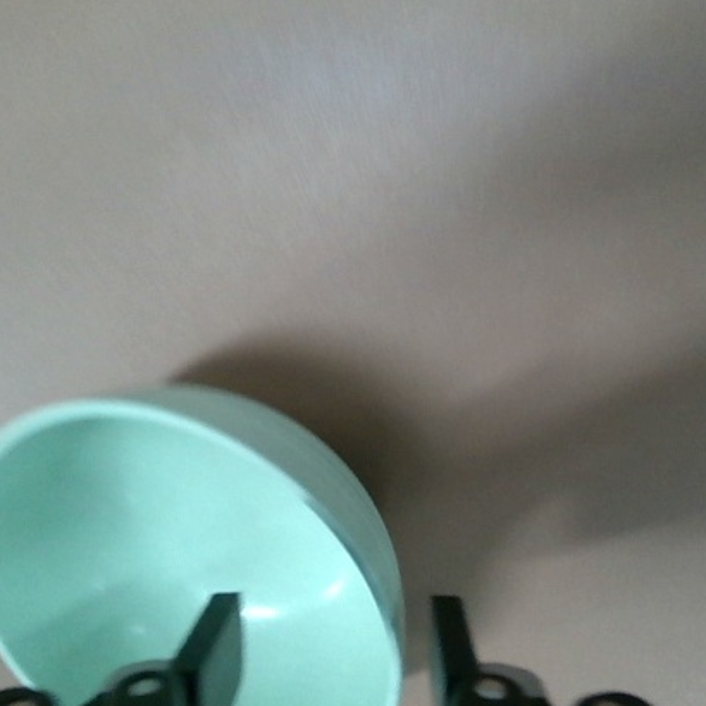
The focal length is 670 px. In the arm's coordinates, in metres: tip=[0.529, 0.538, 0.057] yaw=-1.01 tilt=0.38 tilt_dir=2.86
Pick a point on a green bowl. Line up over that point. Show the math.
Green bowl: at (109, 512)
Where the gripper would land: (387, 537)
Offset right in the picture ≈ -0.093 m
Offset up in the picture ≈ -0.001 m
Picture right, in the arm's axes = (cos(yaw), sin(yaw)) = (cos(-1.01), sin(-1.01)) = (0.532, -0.847)
Picture up, in the arm's axes = (-sin(yaw), cos(yaw)) = (0.847, 0.532)
Move = offset right × picture right + offset up × picture up = -0.093 × (0.532, -0.847) + (-0.001) × (0.847, 0.532) = (-0.050, 0.078) m
Target = tip + move = (0.529, 0.538) + (-0.050, 0.078) = (0.479, 0.616) m
Distance to move = √((-0.050)² + 0.078²) = 0.093 m
Lined up before moving (within 0.02 m)? 0.093 ≥ 0.02, so no
